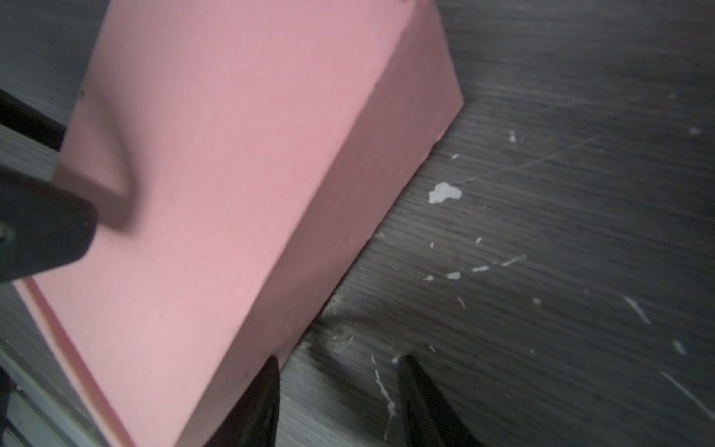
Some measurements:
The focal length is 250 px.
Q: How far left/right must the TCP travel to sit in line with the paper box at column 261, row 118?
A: From here, 19 millimetres to the left.
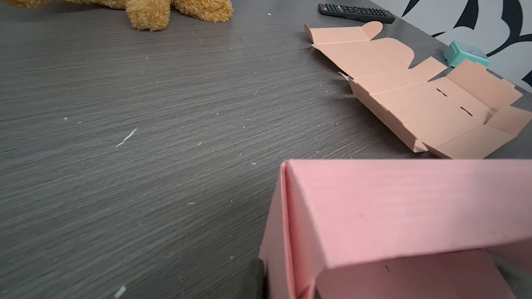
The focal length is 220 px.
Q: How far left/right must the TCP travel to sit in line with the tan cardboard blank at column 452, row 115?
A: From here, 261 millimetres to the right.
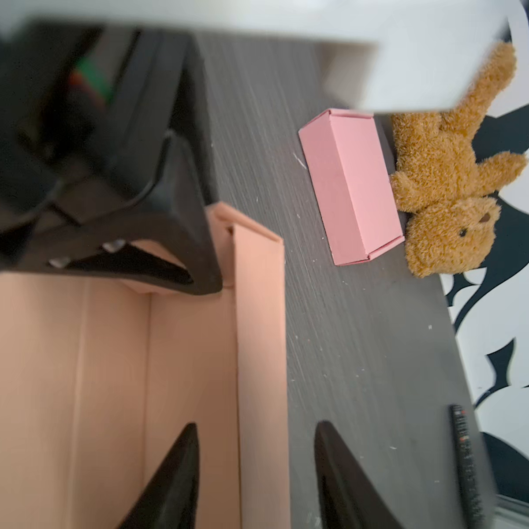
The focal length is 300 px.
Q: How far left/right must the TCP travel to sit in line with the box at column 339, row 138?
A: From here, 86 millimetres to the right.
